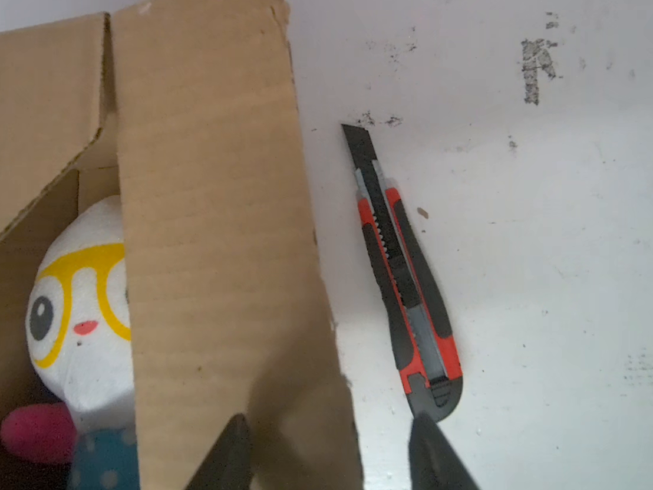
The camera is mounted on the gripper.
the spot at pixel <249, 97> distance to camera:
10.5 cm.
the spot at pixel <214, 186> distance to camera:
10.8 cm.
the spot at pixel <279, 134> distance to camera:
10.1 cm.
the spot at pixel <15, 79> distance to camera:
12.2 cm.
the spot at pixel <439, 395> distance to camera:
25.5 cm.
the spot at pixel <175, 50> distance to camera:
11.3 cm.
